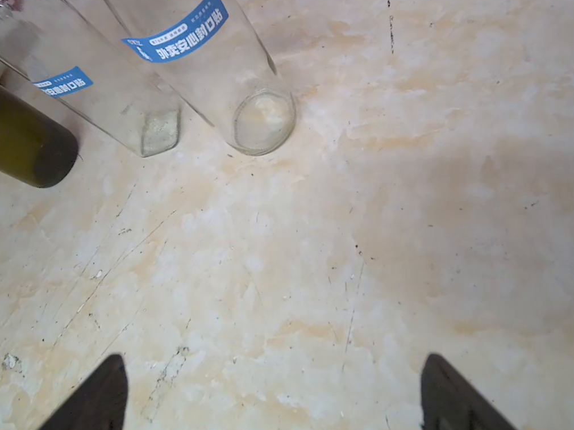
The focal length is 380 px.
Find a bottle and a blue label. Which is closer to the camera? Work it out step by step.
Bottle: pixel (15, 16), depth: about 27.3 cm
Blue label: pixel (167, 47), depth: about 24.1 cm
Compare the depths: 24.1 < 27.3
Closer to the camera: blue label
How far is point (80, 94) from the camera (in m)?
0.325
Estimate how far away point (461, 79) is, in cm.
30.9
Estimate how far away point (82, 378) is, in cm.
34.0
